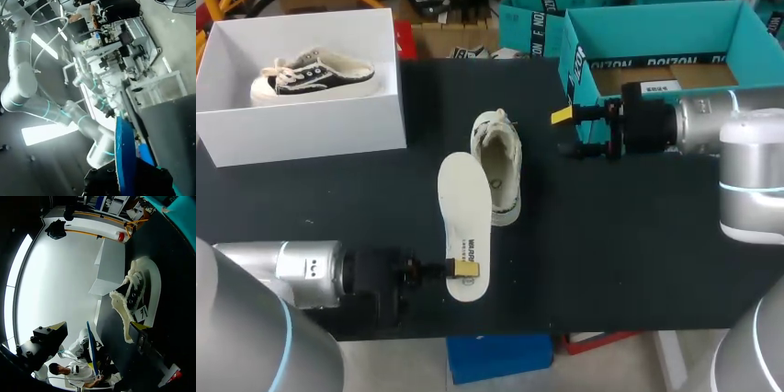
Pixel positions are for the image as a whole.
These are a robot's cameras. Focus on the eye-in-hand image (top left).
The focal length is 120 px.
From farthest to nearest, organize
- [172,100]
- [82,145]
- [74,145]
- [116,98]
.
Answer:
[116,98] > [82,145] > [74,145] > [172,100]

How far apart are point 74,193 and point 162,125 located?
3731 mm

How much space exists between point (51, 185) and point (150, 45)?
360.6 cm

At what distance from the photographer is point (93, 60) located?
211.3cm

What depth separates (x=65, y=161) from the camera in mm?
3239

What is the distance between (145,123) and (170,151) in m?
0.35

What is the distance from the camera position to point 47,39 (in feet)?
13.20

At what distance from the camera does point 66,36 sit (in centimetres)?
541.1

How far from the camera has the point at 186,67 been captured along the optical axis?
3.391ft

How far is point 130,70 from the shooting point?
3.33 metres

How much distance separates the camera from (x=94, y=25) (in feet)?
6.07

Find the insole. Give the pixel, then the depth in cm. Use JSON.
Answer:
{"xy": [124, 164], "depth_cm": 7.8}

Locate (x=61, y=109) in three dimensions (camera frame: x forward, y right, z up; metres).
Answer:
(0.663, -0.211, -0.056)

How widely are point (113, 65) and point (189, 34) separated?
3090mm

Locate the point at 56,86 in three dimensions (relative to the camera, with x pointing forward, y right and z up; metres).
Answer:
(4.327, -1.584, 0.445)

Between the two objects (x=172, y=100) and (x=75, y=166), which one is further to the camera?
(x=75, y=166)

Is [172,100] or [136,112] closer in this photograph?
[172,100]

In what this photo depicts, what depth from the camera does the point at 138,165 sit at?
83 millimetres
